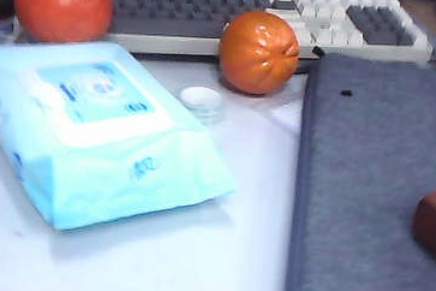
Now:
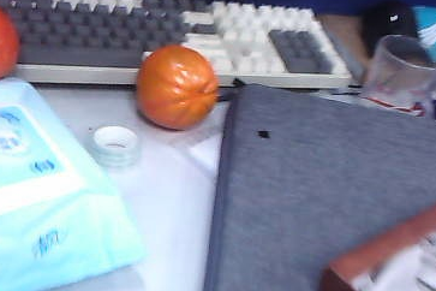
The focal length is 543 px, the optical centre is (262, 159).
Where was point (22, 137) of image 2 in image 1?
[116, 84]
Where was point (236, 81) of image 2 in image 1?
[315, 49]
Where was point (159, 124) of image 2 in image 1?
[241, 89]
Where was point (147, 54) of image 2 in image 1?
[229, 24]
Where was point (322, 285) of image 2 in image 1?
[416, 221]
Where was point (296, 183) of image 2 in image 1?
[381, 135]
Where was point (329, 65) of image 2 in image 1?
[410, 37]
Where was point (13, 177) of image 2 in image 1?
[109, 114]
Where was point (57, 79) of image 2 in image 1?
[145, 49]
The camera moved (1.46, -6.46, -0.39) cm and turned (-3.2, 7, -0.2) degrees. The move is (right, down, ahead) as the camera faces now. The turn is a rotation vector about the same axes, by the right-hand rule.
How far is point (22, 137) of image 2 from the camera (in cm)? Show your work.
Match in image 1: (116, 84)
Lens distortion: small
Without the rotation = (116, 84) rotated by (3.2, -7, 0.2) degrees = (41, 48)
Shift in y = 48 - 137 = -89 px
Pixels from centre = 48 - 159 = -111 px
Depth = (focal length * move down - pixels from centre * move ahead) / shift = (543 * (-6.46) - (-111) * (-0.39)) / (-89) = (-3507.78 - 43.29) / (-89) = -3551.07 / (-89) = 39.9 cm
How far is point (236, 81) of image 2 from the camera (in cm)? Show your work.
Match in image 1: (315, 49)
Lens distortion: small
Without the rotation = (315, 49) rotated by (3.2, -7, 0.2) degrees = (249, 18)
Shift in y = 18 - 81 = -63 px
Pixels from centre = 18 - 159 = -141 px
Depth = (focal length * move down - pixels from centre * move ahead) / shift = (543 * (-6.46) - (-141) * (-0.39)) / (-63) = (-3507.78 - 54.99) / (-63) = -3562.77 / (-63) = 56.6 cm
